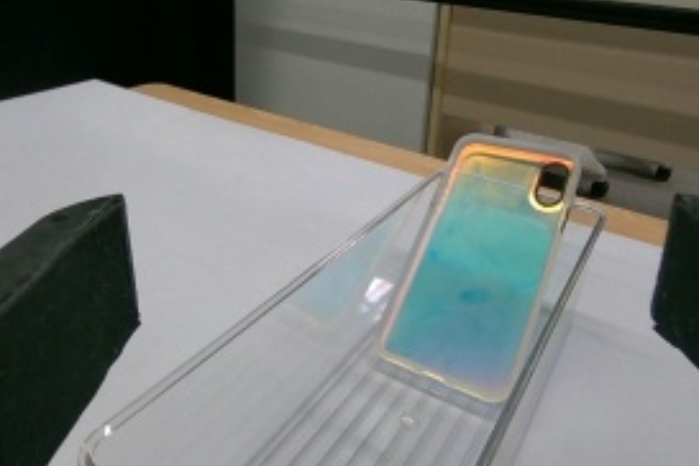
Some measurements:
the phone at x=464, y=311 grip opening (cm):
7
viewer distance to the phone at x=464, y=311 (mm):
286
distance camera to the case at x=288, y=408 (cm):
25
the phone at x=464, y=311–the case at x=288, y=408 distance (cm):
10
